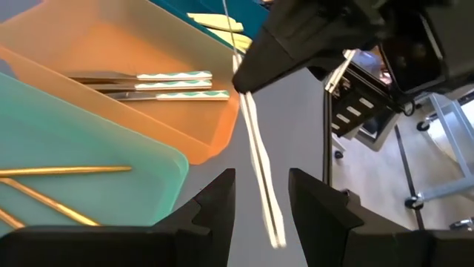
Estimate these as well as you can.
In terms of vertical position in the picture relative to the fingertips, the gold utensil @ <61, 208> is further down.
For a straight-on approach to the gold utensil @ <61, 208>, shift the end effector 17.9 centimeters to the left and 8.7 centimeters down.
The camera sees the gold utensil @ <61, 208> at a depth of 22.5 centimeters.
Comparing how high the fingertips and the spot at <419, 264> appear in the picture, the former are higher.
